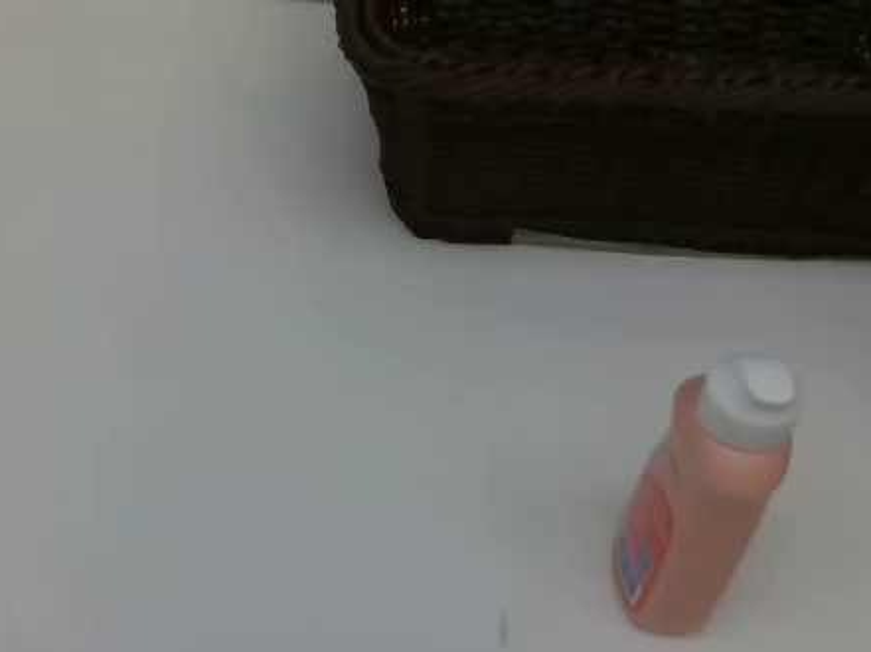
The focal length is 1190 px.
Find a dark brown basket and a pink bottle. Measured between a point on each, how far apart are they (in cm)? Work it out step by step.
Dark brown basket: pixel (737, 127), depth ≈ 45.7 cm
Pink bottle: pixel (712, 475), depth ≈ 34.2 cm
Offset across the image ≈ 14.0 cm
Depth offset = 45.7 − 34.2 = 11.5 cm
Total distance = √(offset across the image² + depth offset²) = √(14.0² + 11.5²) = 18.1 cm
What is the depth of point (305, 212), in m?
0.546
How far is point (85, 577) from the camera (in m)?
0.423
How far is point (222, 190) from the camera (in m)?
0.554
